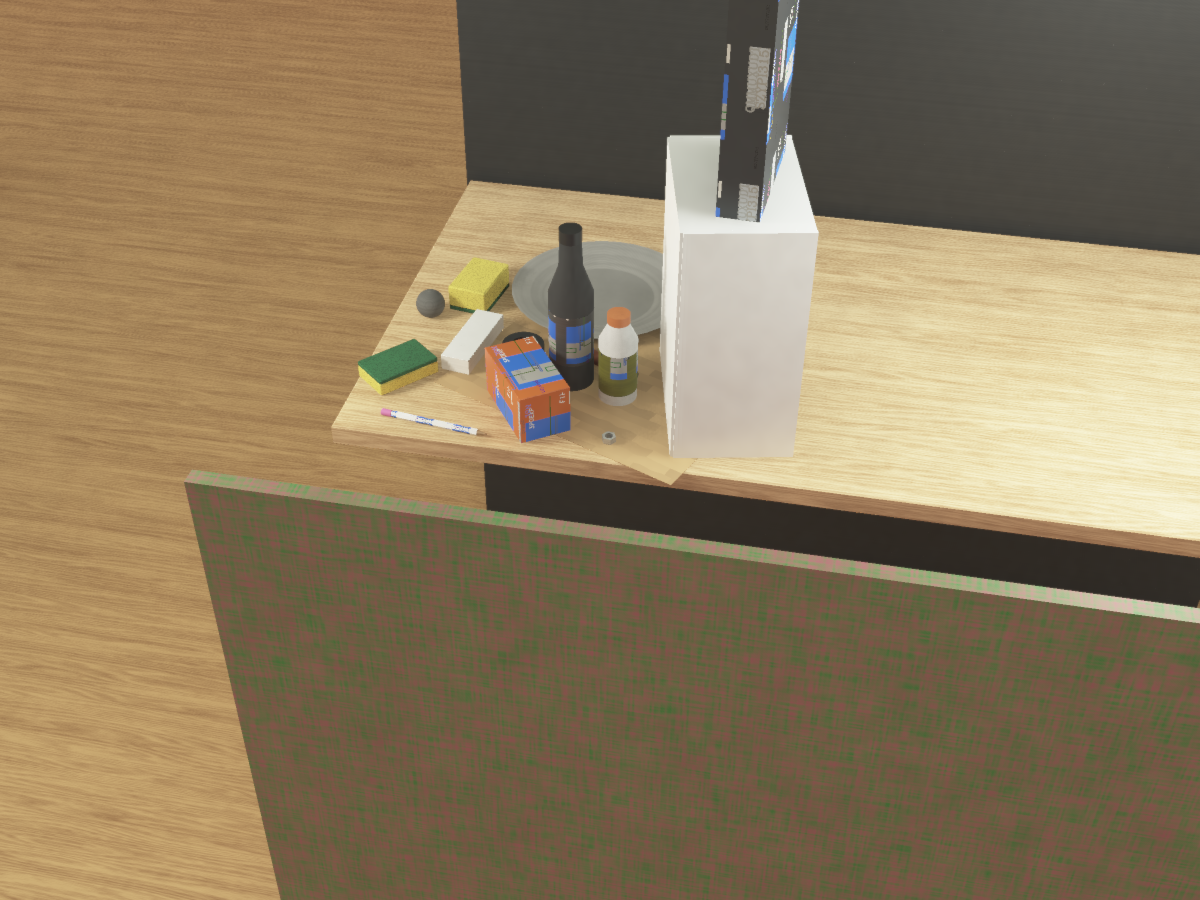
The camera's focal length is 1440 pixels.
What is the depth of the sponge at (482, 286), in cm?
210.5
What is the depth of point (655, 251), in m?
2.161
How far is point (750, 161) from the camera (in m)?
1.582
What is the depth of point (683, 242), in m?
1.612
